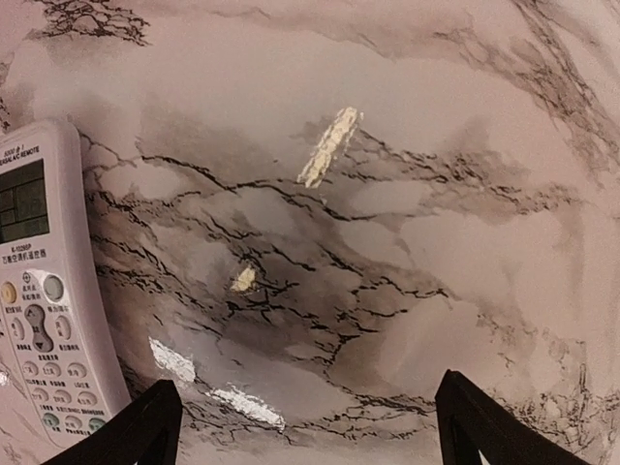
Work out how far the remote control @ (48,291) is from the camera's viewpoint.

90mm

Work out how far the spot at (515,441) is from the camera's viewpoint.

55mm

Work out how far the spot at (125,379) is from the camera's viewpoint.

114mm

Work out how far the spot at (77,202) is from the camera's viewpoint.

95mm

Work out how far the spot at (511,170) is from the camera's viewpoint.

115mm

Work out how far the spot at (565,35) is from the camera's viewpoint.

112mm

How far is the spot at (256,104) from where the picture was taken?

110mm

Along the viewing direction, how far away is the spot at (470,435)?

74mm

